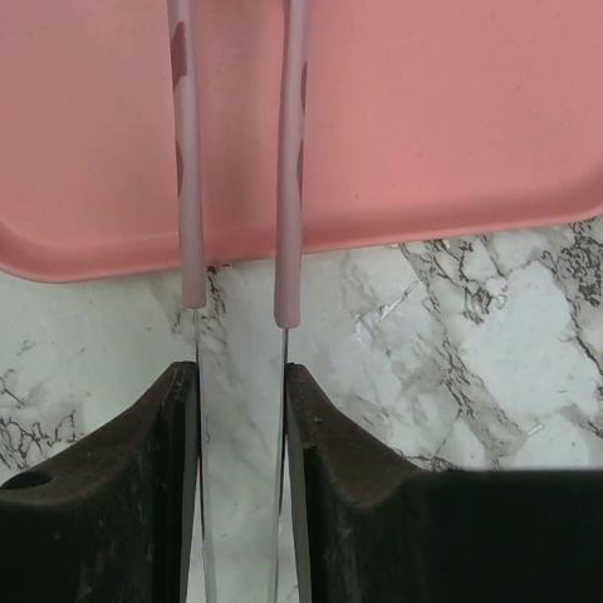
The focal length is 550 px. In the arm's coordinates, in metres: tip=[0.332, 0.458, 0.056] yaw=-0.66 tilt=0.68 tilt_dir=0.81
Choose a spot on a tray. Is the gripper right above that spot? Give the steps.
Tray: pixel (493, 106)
Going straight down, the gripper lands at: (238, 340)
Gap right in the image ≈ 0.080 m
Gap up in the image ≈ 0.075 m
Image right, in the arm's axes = (cos(yaw), sin(yaw)) = (cos(-0.66), sin(-0.66)) = (0.790, -0.613)
Image up, in the arm's axes = (-sin(yaw), cos(yaw)) = (0.613, 0.790)
Move = gap right * image right + gap up * image up = 0.080 * (0.790, -0.613) + 0.075 * (0.613, 0.790) = (0.109, 0.010) m
Target = tip + move = (0.332, 0.458) + (0.109, 0.010) = (0.441, 0.468) m
Length of the move = sqrt(0.109^2 + 0.010^2) = 0.109 m
Lined up (within 0.02 m)? 0.109 >= 0.02, so no
